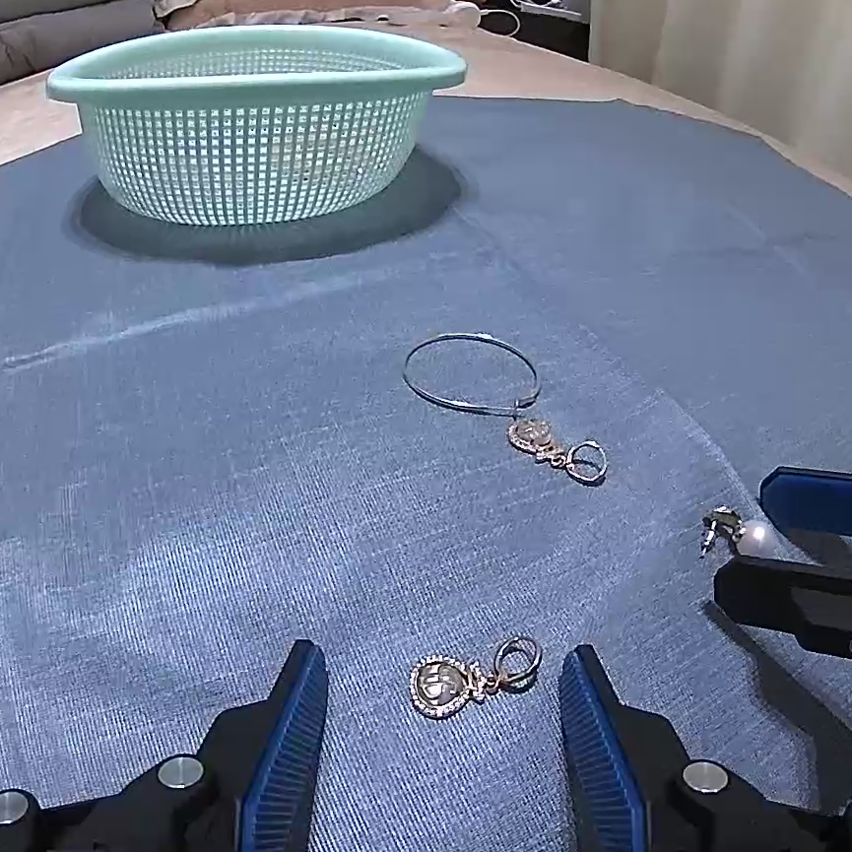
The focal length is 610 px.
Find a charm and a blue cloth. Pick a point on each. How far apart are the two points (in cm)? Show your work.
Charm: at (443, 683), depth ~ 12.1 cm
Blue cloth: at (44, 487), depth ~ 13.8 cm
Gap in the image plane ~ 11.4 cm
Depth gap = 13.8 - 12.1 = 1.7 cm
Distance = sqrt(gap in the image plane**2 + depth gap**2) = sqrt(11.4**2 + 1.7**2) = 11.5 cm
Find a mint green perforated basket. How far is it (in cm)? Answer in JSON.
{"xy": [208, 122], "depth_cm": 18.0}
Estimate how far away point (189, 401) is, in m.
0.164
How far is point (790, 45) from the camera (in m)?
0.858
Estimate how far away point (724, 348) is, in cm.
21.6
